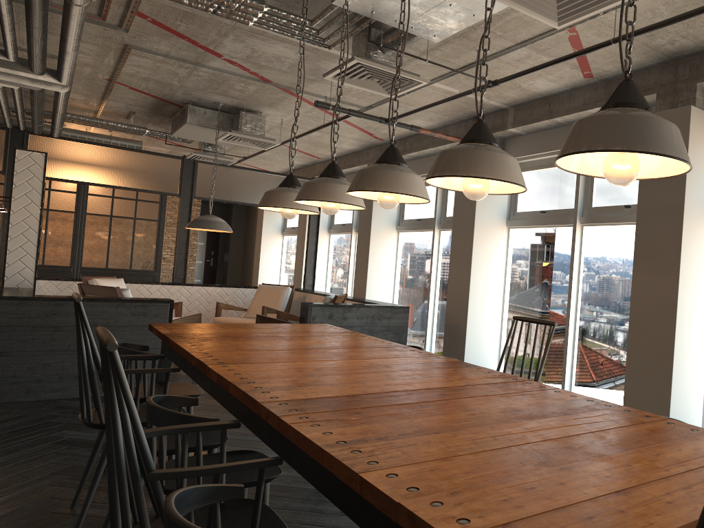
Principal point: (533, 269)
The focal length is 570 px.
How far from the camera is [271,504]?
293 centimetres

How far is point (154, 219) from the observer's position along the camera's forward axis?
30.9 feet

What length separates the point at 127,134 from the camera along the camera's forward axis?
9180mm

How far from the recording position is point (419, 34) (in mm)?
3922

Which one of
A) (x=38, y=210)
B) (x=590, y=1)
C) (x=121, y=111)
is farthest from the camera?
(x=121, y=111)

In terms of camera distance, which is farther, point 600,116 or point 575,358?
point 575,358

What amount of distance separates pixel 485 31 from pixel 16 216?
18.6ft

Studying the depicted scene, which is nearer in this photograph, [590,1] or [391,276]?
[590,1]

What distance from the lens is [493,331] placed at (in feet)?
22.1

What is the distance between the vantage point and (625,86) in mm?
1485

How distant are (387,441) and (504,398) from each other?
711mm

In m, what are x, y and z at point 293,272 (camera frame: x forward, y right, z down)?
(12.60, -5.29, 0.06)

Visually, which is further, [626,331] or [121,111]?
[121,111]

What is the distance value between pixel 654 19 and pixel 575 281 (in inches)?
107

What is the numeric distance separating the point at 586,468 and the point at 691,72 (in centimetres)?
392

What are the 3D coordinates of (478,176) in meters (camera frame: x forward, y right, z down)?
(1.84, -0.18, -0.30)

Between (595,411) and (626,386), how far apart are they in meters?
2.76

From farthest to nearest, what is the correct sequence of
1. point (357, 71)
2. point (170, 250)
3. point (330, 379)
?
1. point (170, 250)
2. point (357, 71)
3. point (330, 379)

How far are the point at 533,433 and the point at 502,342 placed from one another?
5.19 m

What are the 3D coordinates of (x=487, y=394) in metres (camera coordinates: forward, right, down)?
(2.20, -0.18, 0.48)

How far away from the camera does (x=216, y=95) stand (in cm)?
659

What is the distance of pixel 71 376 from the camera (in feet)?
15.3

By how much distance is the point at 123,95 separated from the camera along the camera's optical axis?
690 cm
